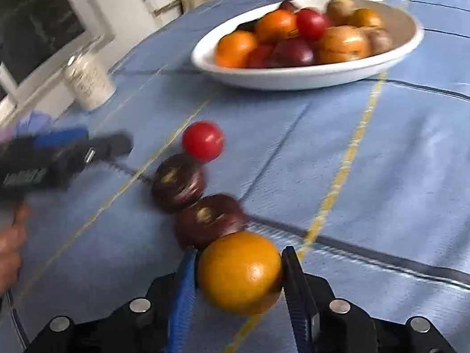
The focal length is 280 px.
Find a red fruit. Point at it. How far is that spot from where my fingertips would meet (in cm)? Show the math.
Where the fingertips would meet: pixel (243, 260), depth ≈ 12.9 cm
Red fruit: pixel (202, 140), depth ≈ 19.5 cm
Forward = object depth - fingertip depth = 19.5 - 12.9 = 6.6 cm
Right of the fingertips ≈ -2.9 cm
Down from the fingertips ≈ -6.8 cm
Straight-line distance = sqrt(forward^2 + right^2 + down^2) = sqrt(6.6^2 + (-2.9)^2 + (-6.8)^2) = 9.9 cm
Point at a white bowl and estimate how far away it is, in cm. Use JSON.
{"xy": [284, 79], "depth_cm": 19.9}
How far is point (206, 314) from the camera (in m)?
0.130
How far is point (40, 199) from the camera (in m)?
0.269
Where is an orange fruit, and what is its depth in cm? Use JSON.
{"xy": [240, 273], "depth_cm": 10.0}
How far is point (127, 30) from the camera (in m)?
1.254
